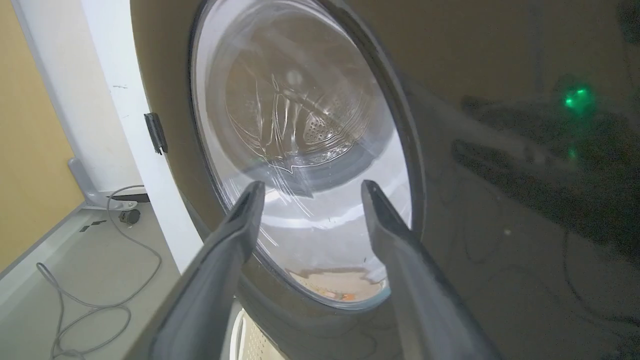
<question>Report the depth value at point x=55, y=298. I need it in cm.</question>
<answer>64.2 centimeters</answer>
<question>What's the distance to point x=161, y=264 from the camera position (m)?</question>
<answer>0.747 meters</answer>
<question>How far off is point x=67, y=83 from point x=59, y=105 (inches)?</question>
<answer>3.7 inches</answer>
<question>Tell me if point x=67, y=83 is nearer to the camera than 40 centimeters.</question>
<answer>No</answer>
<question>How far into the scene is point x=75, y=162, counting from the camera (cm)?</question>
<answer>87.1 centimeters</answer>
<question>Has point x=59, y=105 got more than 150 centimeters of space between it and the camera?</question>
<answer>No</answer>
